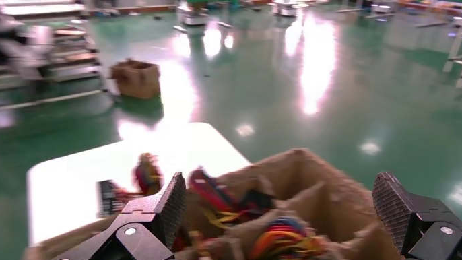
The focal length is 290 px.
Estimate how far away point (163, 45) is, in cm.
438.9
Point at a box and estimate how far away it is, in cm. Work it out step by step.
Pixel: (134, 74)
Edges: (113, 79), (158, 79)
Span in pixels = 158 − 113 = 45 px
Actual span ≈ 42.7 cm
Distance = focal length × actual span ÷ span in pixels = 290 × 42.7 ÷ 45 = 275.2 cm
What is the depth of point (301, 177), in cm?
51.8
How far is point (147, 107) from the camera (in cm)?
272.3
